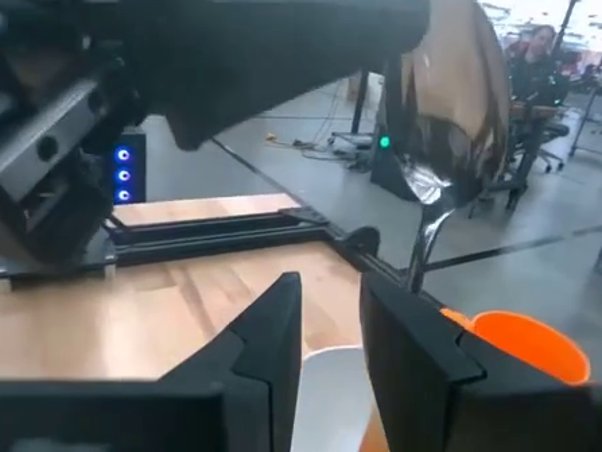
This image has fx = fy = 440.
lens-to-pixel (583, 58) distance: 4.06 m
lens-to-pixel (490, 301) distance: 2.31 m
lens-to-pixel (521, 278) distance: 2.60 m
